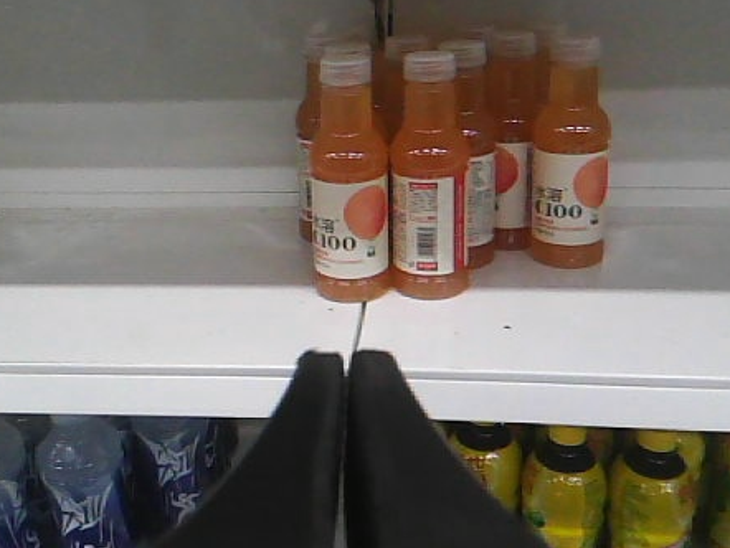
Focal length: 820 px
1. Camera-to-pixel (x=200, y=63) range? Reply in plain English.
Roughly 83.7 cm from the viewpoint.
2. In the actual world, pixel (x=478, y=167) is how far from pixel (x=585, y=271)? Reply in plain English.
I get 13.3 cm.
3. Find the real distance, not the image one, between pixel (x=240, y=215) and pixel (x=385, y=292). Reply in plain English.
~25.1 cm
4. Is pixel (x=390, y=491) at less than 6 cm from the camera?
No
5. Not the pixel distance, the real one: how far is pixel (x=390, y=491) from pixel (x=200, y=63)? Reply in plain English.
They're about 81.2 cm apart.
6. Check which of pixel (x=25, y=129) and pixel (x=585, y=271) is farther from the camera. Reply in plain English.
It's pixel (x=25, y=129).
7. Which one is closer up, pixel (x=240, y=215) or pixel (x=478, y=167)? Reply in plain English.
Pixel (x=478, y=167) is closer.
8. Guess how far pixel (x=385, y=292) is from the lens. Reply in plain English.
Close to 68.1 cm.
